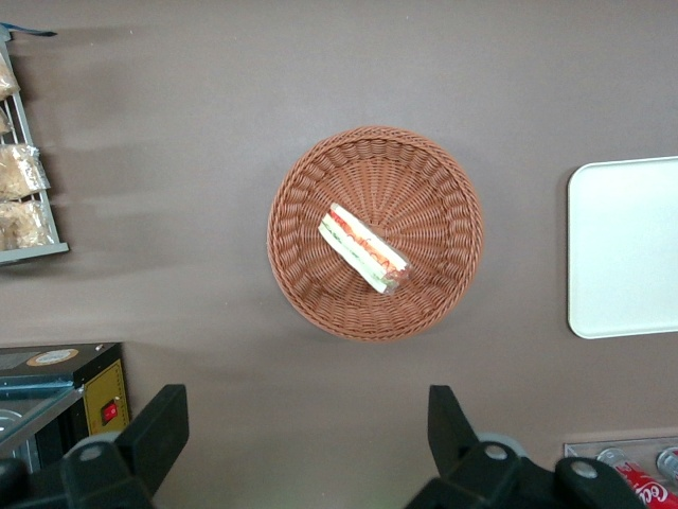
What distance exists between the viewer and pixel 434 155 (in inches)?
21.28

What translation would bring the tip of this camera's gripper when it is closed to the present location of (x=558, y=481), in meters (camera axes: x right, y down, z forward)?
(0.063, -0.001, -0.068)

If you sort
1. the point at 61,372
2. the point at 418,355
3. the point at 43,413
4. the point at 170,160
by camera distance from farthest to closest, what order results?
the point at 418,355
the point at 170,160
the point at 61,372
the point at 43,413

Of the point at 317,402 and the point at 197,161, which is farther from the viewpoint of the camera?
the point at 317,402

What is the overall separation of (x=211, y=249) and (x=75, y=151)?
0.239m

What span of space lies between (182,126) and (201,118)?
0.099 ft

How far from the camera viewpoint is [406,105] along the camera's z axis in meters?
0.585

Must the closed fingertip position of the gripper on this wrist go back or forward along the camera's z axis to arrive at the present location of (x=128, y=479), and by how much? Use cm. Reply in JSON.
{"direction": "back", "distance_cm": 7.4}

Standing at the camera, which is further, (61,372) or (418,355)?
(418,355)

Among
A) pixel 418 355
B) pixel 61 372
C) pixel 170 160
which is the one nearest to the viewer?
pixel 61 372

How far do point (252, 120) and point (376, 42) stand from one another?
0.674 ft

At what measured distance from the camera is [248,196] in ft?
1.979

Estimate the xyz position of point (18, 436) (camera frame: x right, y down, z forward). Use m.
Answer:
(-0.343, 0.187, 0.435)

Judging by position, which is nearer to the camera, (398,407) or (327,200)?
(327,200)

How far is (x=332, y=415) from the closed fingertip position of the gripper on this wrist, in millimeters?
526

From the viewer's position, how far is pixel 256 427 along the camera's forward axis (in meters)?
0.655

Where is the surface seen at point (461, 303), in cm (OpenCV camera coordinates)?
(18.2, 6.7, 62.7)

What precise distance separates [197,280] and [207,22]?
0.366 m

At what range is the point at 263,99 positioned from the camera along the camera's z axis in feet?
1.913

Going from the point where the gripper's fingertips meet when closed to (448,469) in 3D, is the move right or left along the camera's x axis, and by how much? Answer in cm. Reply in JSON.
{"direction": "right", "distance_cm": 4.3}

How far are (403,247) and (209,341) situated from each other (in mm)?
330

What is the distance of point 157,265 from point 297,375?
27.2 centimetres

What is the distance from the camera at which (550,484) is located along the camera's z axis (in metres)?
0.099

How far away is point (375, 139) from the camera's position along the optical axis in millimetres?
543

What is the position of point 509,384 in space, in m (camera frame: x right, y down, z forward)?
(0.264, 0.196, 0.646)

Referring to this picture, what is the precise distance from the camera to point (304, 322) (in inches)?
24.83

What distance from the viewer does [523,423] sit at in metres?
0.656
